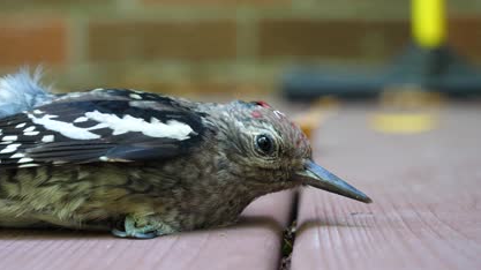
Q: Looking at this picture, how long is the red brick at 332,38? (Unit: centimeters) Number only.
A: 19
